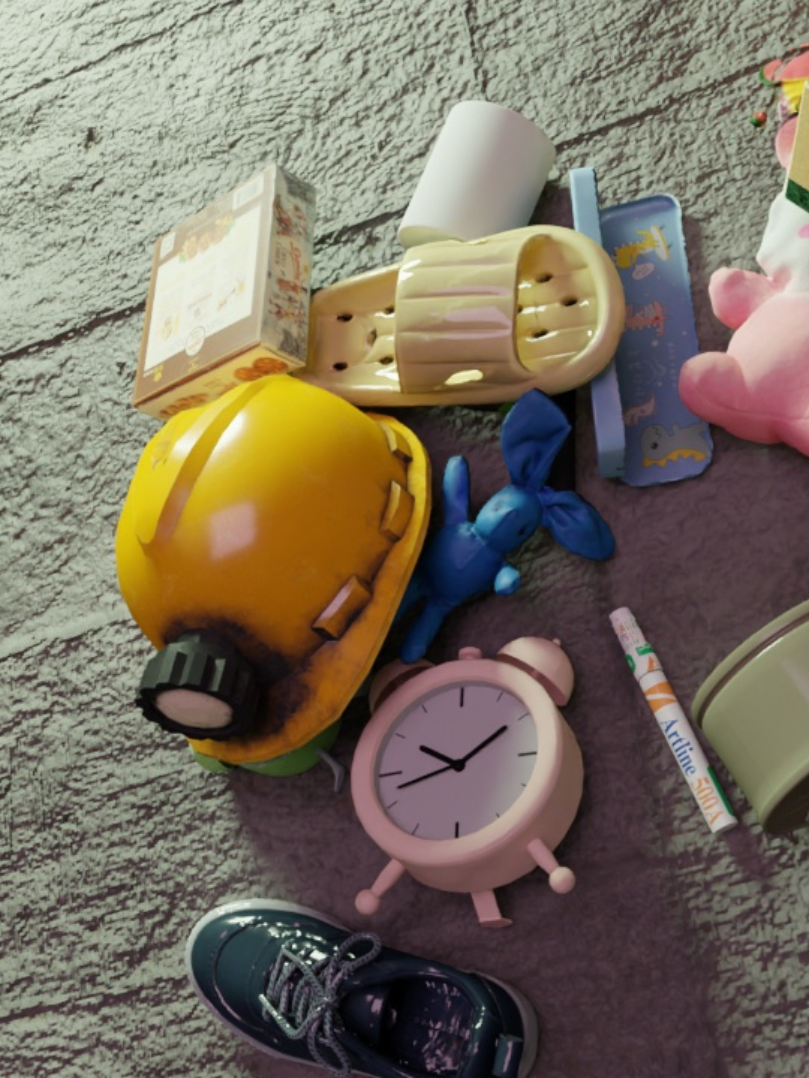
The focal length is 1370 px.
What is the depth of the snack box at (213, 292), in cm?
96.4
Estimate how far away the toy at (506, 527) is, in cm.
84.3
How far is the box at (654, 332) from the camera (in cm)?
87.8
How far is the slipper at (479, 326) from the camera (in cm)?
86.7
